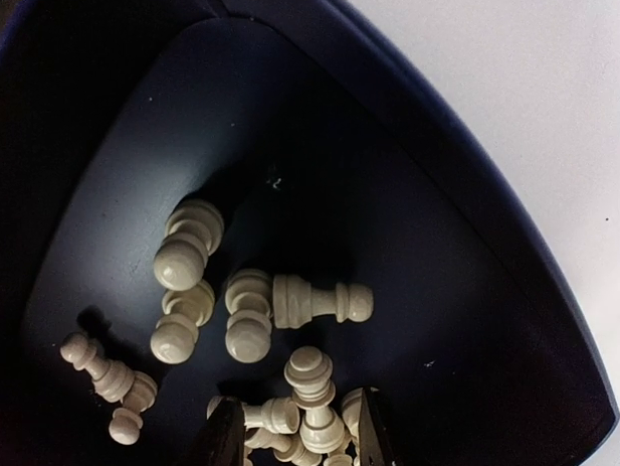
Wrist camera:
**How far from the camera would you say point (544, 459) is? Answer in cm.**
About 9.3 cm

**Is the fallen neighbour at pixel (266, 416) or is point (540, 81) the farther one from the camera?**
The fallen neighbour at pixel (266, 416)

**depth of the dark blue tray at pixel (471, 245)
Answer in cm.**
About 10.4 cm

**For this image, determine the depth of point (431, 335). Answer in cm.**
About 11.8 cm

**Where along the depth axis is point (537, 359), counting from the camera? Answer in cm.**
About 12.7 cm

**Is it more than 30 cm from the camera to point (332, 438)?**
No

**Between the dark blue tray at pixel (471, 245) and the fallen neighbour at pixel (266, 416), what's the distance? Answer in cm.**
About 9.0 cm

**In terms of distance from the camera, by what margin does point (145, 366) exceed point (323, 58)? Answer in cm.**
About 3.3 cm

